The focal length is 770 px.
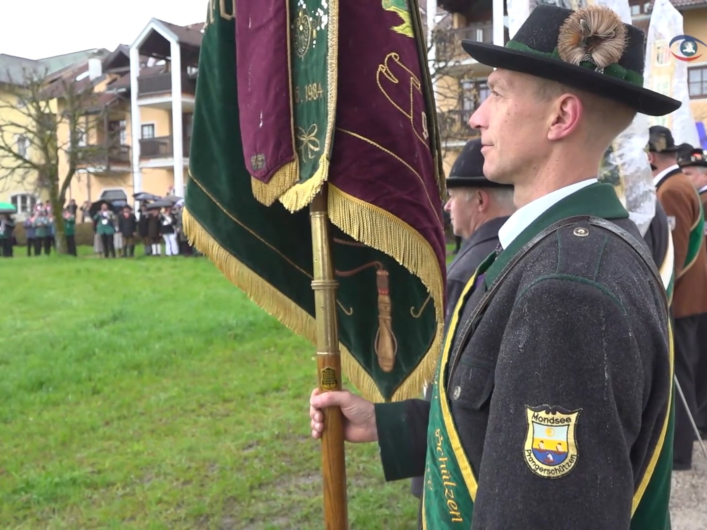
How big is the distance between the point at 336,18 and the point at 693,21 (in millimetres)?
31335

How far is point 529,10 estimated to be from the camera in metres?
3.78

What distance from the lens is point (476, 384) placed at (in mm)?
1494

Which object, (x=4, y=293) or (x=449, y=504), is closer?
(x=449, y=504)

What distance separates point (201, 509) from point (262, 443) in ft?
3.98

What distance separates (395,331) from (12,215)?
3633 centimetres

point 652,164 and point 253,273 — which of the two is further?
point 652,164

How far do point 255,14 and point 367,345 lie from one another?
4.26 ft

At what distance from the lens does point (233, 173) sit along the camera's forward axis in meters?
2.80

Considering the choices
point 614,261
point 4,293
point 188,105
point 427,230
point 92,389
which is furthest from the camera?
point 188,105

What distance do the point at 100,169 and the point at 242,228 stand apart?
122ft

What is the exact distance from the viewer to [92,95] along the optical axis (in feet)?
99.5

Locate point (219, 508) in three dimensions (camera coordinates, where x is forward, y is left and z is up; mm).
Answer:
(4534, 785, -1423)

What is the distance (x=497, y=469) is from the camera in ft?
4.34

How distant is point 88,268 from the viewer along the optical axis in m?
19.1

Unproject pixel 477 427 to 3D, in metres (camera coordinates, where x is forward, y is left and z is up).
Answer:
(1.51, -0.24, -0.32)

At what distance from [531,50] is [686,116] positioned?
6.42 meters

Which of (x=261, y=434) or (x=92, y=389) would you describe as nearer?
(x=261, y=434)

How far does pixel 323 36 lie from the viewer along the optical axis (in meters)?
2.37

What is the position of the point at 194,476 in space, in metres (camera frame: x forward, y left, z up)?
(5.01, 1.03, -1.37)

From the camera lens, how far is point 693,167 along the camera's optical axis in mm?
6661

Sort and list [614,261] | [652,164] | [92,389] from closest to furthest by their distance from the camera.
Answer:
[614,261], [652,164], [92,389]

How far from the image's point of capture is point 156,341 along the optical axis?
9143 mm
